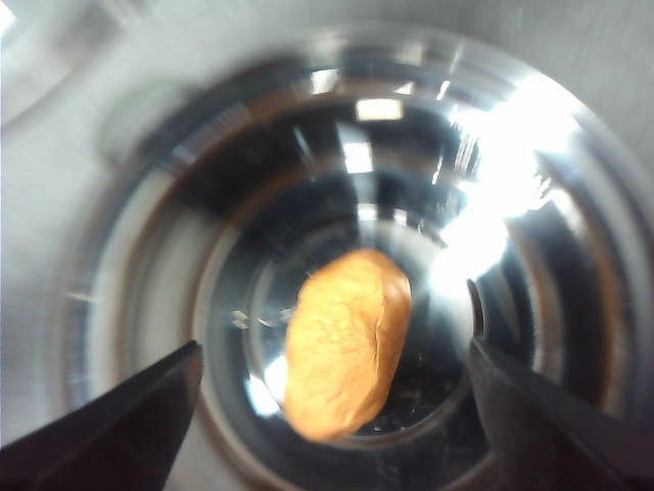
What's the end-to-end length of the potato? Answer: My estimate is 8.5 centimeters.
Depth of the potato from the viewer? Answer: It's about 19.3 centimeters away.
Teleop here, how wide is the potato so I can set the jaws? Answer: roughly 5.1 centimeters
